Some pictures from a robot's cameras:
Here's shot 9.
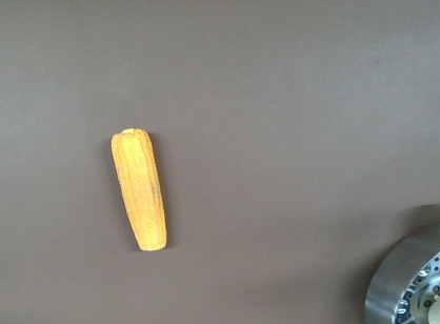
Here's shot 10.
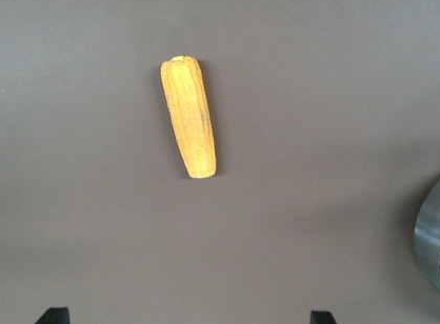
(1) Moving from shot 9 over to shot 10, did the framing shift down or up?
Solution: down
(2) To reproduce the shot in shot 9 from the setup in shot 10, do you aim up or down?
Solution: up
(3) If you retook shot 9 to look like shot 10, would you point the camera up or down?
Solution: down
